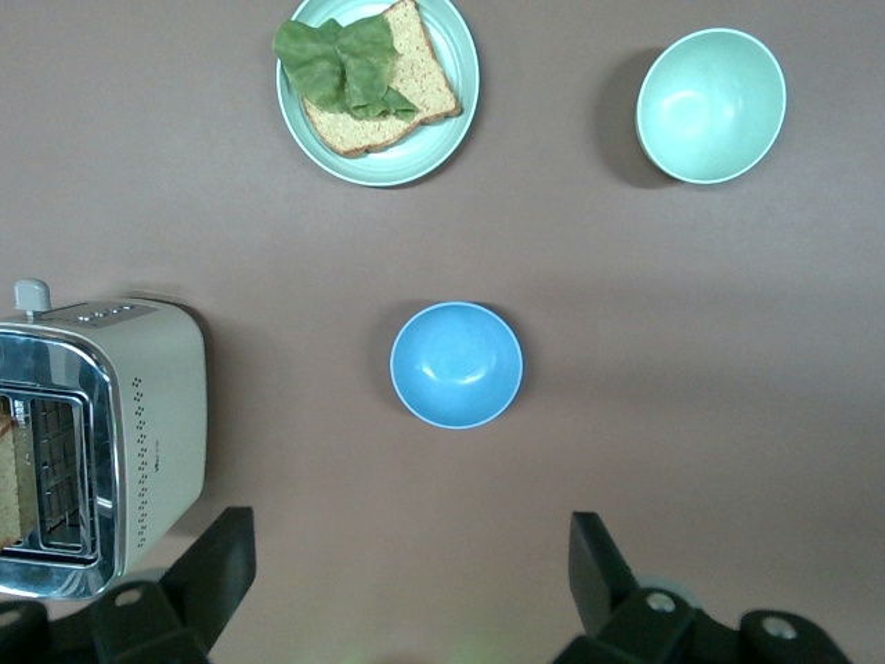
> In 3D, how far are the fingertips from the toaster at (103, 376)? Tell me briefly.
Close to 38.8 centimeters.
